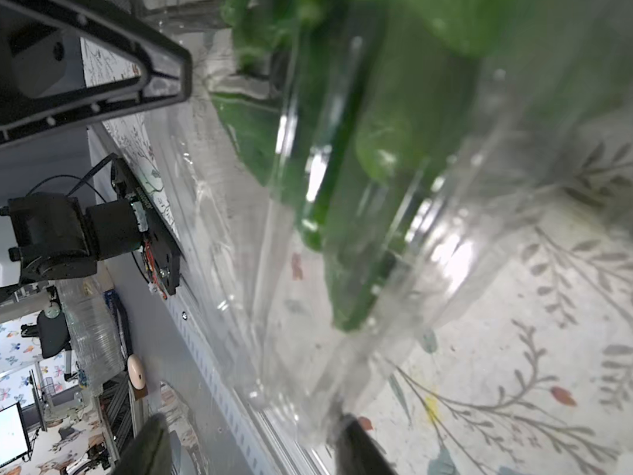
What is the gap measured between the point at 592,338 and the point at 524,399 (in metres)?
0.034

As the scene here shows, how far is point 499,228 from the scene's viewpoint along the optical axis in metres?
0.140

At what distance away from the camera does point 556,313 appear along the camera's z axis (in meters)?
0.136

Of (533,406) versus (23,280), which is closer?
(533,406)

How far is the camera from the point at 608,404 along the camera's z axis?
0.133 meters

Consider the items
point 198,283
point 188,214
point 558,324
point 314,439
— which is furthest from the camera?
point 198,283

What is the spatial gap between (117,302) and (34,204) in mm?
420

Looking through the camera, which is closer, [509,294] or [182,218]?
[509,294]

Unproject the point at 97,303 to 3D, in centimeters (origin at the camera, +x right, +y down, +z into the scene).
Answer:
(-45.3, 12.6, 75.9)

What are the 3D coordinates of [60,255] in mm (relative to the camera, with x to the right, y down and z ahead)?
(-270, 17, 378)

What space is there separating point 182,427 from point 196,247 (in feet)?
1.151

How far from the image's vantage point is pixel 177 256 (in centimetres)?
40.3

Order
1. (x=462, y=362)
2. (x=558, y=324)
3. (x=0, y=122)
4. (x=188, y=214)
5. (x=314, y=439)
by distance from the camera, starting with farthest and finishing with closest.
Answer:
1. (x=188, y=214)
2. (x=314, y=439)
3. (x=462, y=362)
4. (x=558, y=324)
5. (x=0, y=122)

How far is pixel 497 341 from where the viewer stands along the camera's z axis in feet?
0.506

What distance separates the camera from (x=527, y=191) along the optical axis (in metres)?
0.131

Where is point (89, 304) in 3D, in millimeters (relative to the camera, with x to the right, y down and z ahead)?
(-466, 128, 752)

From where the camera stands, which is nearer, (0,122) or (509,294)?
(0,122)

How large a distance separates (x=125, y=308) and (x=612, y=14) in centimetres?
80.7

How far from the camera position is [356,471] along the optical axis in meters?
0.082

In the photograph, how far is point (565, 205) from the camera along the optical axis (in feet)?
0.411

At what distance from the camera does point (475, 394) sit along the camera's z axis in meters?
0.168

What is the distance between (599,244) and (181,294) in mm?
386

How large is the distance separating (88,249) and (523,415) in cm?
41.4
